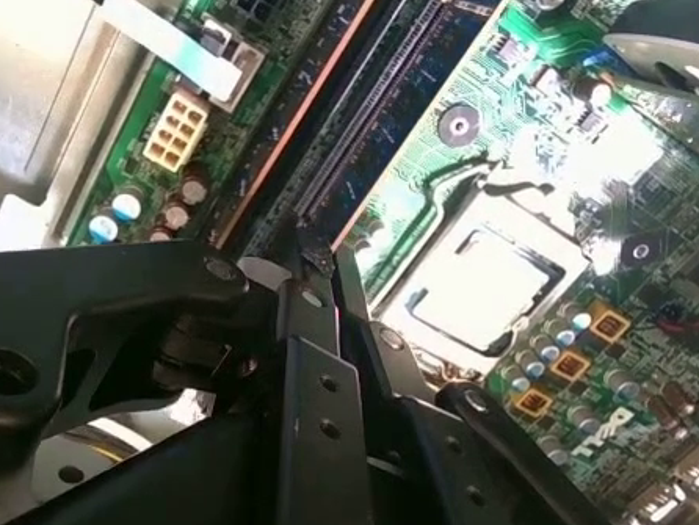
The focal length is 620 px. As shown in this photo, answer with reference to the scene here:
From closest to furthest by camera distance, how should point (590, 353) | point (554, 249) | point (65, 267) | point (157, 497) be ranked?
point (157, 497), point (65, 267), point (554, 249), point (590, 353)

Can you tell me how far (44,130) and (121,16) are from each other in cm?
5.6

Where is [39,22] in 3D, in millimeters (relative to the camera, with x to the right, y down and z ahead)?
(-87, -67, 169)

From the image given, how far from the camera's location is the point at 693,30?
124 mm

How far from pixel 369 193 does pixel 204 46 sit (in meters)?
0.059

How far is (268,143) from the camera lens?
163mm

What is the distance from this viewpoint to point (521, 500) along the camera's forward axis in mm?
100

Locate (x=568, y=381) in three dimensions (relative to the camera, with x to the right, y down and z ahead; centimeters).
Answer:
(7.5, 4.1, 22.0)

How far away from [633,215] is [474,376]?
0.072 metres

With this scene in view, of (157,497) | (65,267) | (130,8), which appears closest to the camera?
(157,497)

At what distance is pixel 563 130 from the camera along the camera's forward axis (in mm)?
185

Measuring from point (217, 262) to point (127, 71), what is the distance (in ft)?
0.293

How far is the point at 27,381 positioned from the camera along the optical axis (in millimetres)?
68

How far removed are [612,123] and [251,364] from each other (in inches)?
5.28

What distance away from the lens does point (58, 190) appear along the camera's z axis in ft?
0.601

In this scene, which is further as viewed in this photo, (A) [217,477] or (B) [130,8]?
(B) [130,8]

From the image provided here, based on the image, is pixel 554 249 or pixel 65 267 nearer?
pixel 65 267

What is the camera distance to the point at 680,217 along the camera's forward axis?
202 mm

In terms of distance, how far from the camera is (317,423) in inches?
3.24

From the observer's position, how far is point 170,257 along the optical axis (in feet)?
0.344

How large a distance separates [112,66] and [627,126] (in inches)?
5.84

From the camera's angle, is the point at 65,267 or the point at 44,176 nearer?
the point at 65,267

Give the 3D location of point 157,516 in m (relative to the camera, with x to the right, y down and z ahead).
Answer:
(-0.021, 0.028, 0.064)
